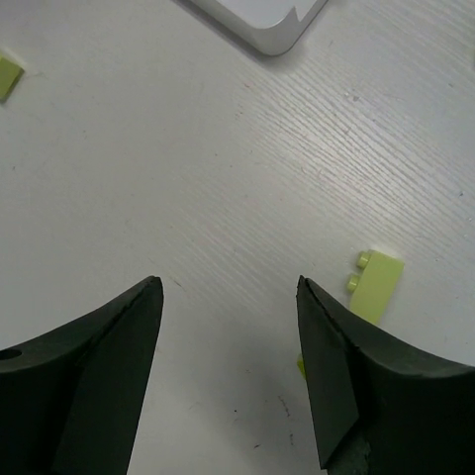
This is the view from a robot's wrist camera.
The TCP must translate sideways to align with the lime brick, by 8 cm right.
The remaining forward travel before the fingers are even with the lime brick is 4 cm.
